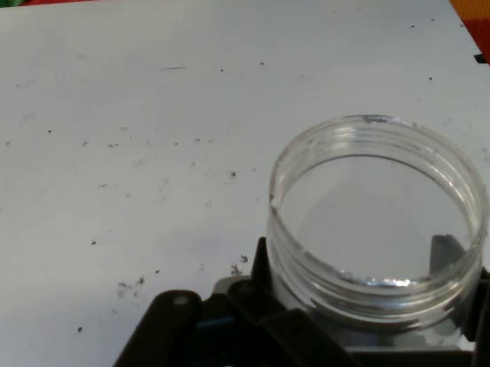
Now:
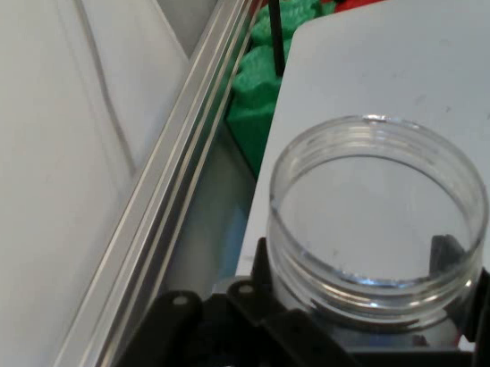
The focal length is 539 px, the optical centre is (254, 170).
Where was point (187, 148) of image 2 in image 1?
out of view
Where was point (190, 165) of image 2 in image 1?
out of view
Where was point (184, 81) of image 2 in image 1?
out of view
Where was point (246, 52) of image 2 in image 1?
out of view
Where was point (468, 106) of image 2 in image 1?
[73, 128]
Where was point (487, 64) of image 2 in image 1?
[110, 86]
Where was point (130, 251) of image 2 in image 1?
out of view
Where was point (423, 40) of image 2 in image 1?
[64, 52]
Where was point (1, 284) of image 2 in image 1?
out of view
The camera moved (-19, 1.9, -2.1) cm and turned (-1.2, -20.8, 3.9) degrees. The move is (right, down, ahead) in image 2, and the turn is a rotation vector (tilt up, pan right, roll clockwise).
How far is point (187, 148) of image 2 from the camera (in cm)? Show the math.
Same point in image 1: out of view, so can't triangulate
Estimated depth: about 70.5 cm
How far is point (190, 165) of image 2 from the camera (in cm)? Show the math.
Same point in image 1: out of view, so can't triangulate
Estimated depth: about 69.5 cm
